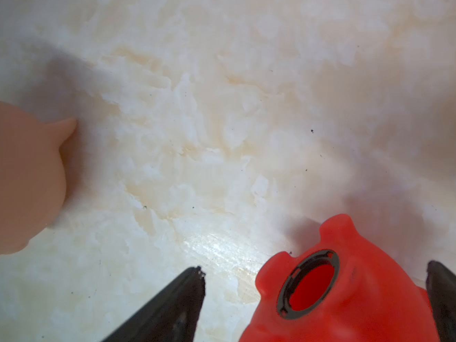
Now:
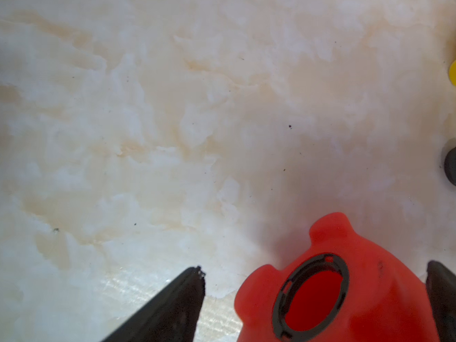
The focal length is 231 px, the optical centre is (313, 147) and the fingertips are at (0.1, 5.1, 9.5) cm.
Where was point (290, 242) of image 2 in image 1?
[308, 233]
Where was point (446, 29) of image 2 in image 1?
out of view
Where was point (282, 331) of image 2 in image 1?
[282, 307]
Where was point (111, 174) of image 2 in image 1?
[177, 168]
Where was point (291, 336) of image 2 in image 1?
[287, 312]
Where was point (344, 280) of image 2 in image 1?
[334, 276]
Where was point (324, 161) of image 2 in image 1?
[343, 163]
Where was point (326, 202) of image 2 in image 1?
[344, 201]
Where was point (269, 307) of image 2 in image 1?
[279, 286]
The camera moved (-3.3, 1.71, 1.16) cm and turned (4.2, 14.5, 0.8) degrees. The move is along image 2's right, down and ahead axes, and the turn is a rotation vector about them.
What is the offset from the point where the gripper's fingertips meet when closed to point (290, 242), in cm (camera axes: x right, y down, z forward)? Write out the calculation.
Same point in image 1: (308, 233)
Lens distortion: small
Without the rotation = (308, 233) rotated by (-4.2, -14.5, -0.8) degrees = (248, 257)
Shift in x = 248 - 290 = -42 px
Pixels from centre = 248 - 313 = -65 px
Depth = (focal length · move right - pixels from centre · move ahead) / shift = (231 · (-3.3) - (-65) · 1.16) / (-42) = (-762.3 - (-75.4)) / (-42) = -686.9 / (-42) = 16.4 cm
Right of the camera ≈ -1.7 cm
Down from the camera ≈ 6.3 cm
Offset = (right, down, depth) - fingertips = (-1.7, 6.3, 16.4) - (0.1, 5.1, 9.5) = (-1.8, 1.2, 6.9) cm
Between the fingers? no
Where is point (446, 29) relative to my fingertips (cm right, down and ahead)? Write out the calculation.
Same point in image 1: out of view, so can't triangulate
Estimated depth ≈ 21.9 cm
Right of the camera ≈ 12.6 cm
Down from the camera ≈ -10.4 cm
Offset = (right, down, depth) - fingertips = (12.6, -10.4, 21.9) - (0.1, 5.1, 9.5) = (12.5, -15.5, 12.4) cm
Between the fingers? no
